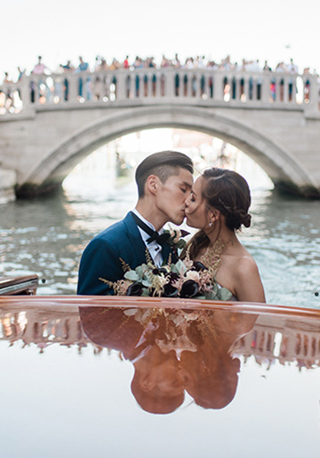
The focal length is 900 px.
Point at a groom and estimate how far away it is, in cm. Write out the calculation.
Location: (140, 224)
Edge pixels: (88, 293), (188, 158)
Span in pixels = √((188 − 88)² + (293 − 158)²) = 168 px
Real span ≈ 64.3 cm
Distance = focal length × real span / span in pixels = 900 × 64.3 / 168 = 344.5 cm
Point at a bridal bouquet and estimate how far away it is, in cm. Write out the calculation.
Location: (171, 280)
Edge pixels: (100, 279), (231, 294)
Span in pixels = √((231 − 100)² + (294 − 279)²) = 132 px
Real span ≈ 45.4 cm
Distance = focal length × real span / span in pixels = 900 × 45.4 / 132 = 309.5 cm
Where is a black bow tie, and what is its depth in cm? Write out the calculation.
Location: (151, 232)
Edge pixels: (131, 214), (164, 242)
Span in pixels = √((164 − 131)² + (242 − 214)²) = 43 px
Real span ≈ 16.9 cm
Distance = focal length × real span / span in pixels = 900 × 16.9 / 43 = 353.7 cm
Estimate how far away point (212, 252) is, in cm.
339.8
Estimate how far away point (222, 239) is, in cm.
351.1
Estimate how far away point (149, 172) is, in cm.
345.6
